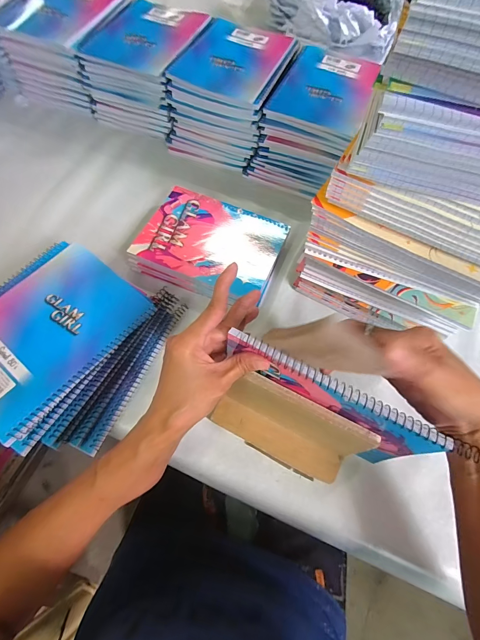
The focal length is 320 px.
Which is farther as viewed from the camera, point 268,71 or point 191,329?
point 268,71

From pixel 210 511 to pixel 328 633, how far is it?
224mm

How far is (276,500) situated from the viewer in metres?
0.37

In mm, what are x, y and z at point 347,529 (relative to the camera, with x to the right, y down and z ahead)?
(120, 234, 361)

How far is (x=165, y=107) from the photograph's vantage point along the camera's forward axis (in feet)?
1.82

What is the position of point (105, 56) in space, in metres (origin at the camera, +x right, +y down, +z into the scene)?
(-0.223, -0.436, 0.536)

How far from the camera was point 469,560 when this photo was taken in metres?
0.27

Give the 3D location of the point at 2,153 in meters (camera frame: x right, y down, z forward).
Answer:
(-0.437, -0.307, 0.596)

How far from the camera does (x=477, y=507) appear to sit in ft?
0.85

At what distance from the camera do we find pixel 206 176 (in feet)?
1.91

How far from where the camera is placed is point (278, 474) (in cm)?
37.5

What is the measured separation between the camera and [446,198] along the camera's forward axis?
0.27 meters

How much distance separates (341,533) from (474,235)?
333mm

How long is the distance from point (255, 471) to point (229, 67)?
607 mm

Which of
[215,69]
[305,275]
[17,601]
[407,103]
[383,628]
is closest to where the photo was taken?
[407,103]

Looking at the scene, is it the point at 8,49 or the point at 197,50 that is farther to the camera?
the point at 8,49

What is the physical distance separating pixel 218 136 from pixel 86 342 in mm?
420

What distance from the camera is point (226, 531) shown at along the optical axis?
1.809ft

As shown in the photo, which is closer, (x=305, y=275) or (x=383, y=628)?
(x=305, y=275)

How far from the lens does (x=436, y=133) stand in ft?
0.73

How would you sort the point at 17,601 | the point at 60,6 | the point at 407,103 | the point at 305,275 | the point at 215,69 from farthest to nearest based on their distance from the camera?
the point at 60,6, the point at 215,69, the point at 305,275, the point at 17,601, the point at 407,103

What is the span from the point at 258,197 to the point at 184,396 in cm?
42.1

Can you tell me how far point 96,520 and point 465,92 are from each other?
0.43 m
